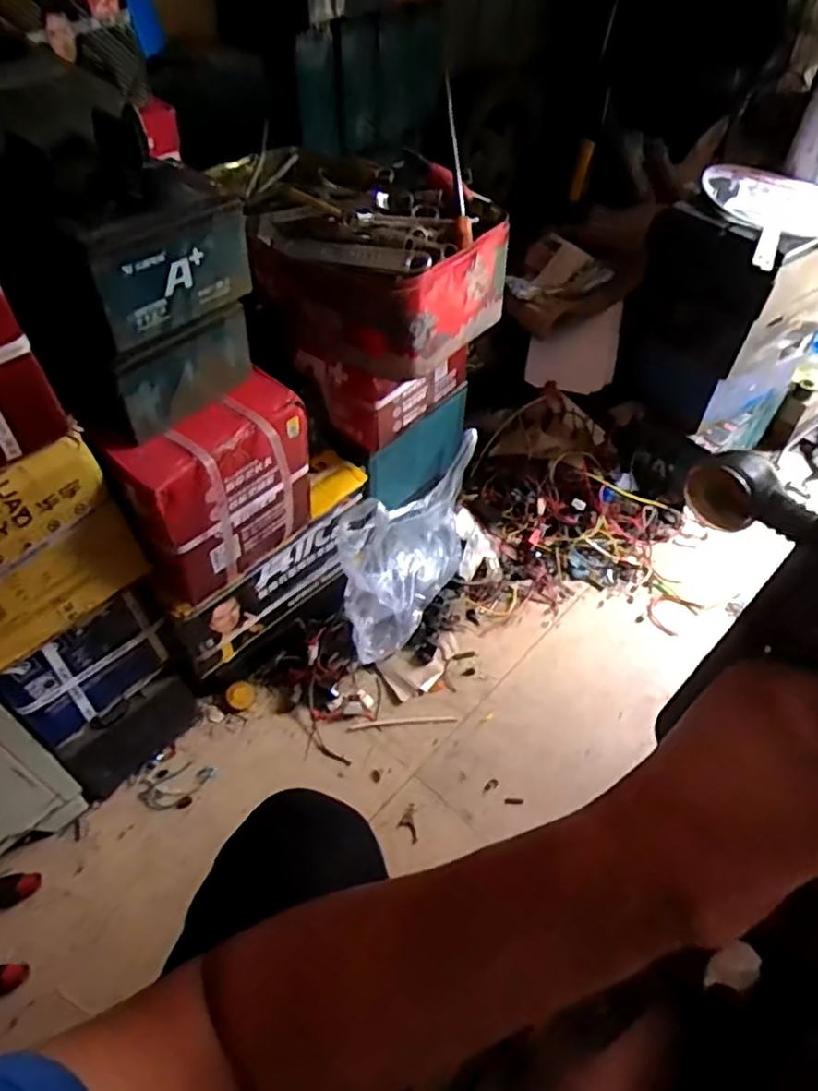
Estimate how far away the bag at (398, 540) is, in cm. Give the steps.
Opposite edges: (476, 432), (345, 616)
Real span ~ 35.2 cm
Span in the image = sqrt((476 - 345)**2 + (616 - 432)**2) = 226 px
Focal length ~ 650 px
Distance from the camera = focal length * real span / span in the image = 650 * 35.2 / 226 = 101.2 cm
